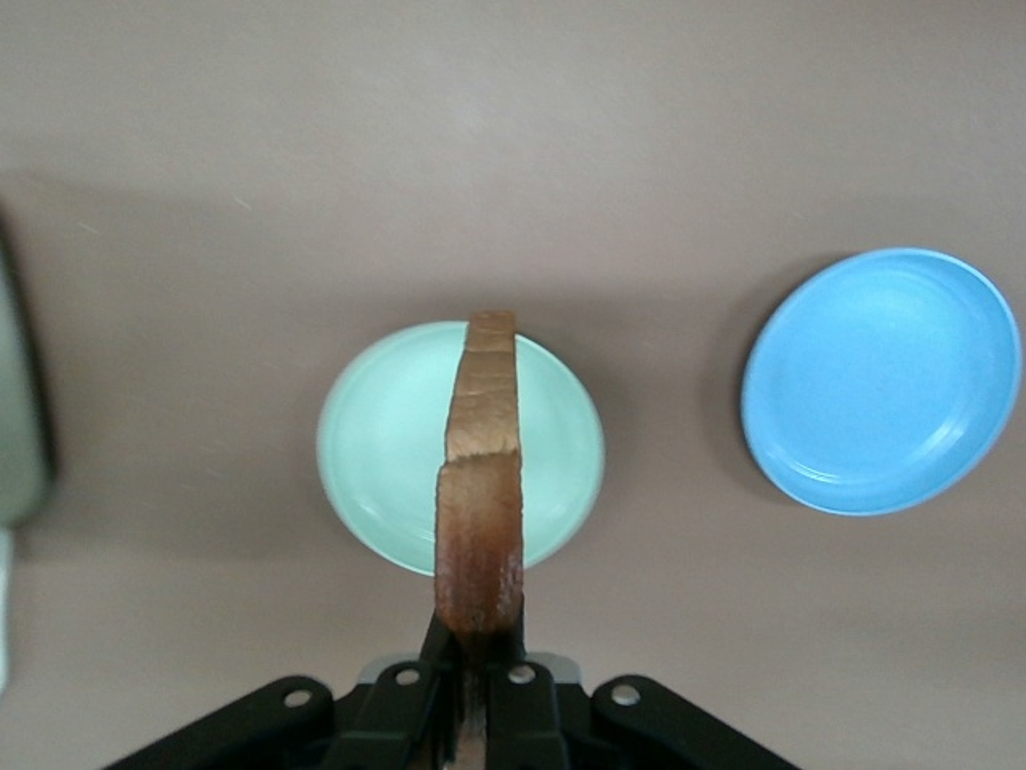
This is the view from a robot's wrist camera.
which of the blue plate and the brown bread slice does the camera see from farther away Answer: the blue plate
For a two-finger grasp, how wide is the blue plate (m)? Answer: ~0.200 m
